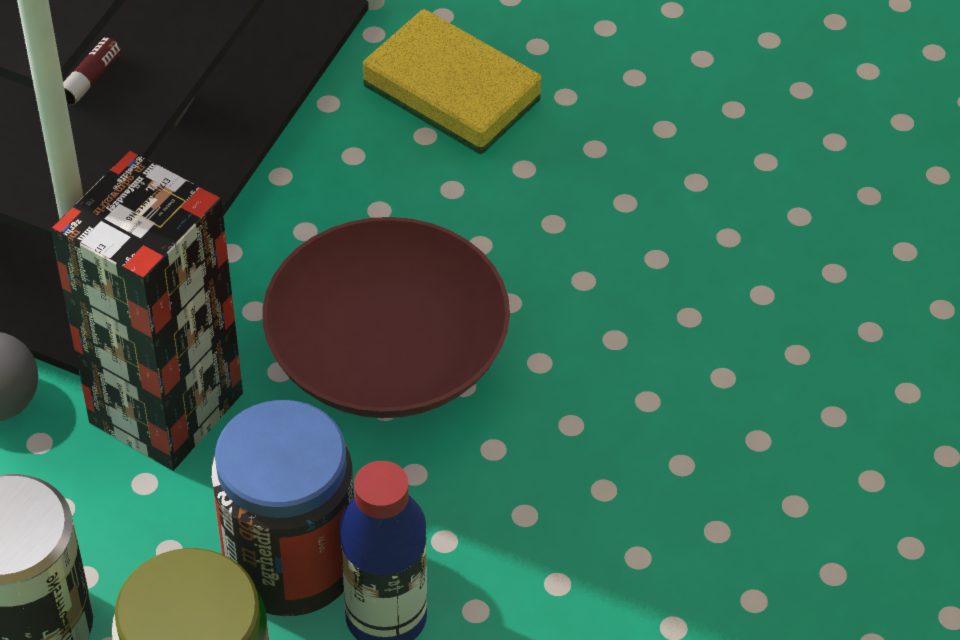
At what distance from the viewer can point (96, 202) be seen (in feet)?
4.571

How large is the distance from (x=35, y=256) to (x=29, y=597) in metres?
0.325

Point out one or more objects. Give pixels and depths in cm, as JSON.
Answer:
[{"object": "battery", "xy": [90, 69], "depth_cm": 150.6}, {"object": "sponge", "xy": [452, 81], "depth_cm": 168.5}]

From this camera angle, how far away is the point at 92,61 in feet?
4.952

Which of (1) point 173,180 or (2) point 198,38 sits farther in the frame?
(2) point 198,38

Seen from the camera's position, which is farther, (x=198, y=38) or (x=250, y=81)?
(x=250, y=81)

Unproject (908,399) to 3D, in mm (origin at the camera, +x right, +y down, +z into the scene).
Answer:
(275, 51, 1550)

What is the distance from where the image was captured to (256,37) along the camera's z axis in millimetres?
1733

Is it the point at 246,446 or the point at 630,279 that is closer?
the point at 246,446

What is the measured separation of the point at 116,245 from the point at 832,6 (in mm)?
639

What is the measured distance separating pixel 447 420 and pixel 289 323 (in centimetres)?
12.1

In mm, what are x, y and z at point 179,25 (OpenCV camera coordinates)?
(-193, -189, 1549)

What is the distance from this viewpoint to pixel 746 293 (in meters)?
1.603

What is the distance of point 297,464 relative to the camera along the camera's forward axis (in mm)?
1368

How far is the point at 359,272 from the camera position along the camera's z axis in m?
1.590

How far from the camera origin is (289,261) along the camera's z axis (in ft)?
5.117

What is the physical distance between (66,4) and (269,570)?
34.4 cm

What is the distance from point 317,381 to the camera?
1.539 m
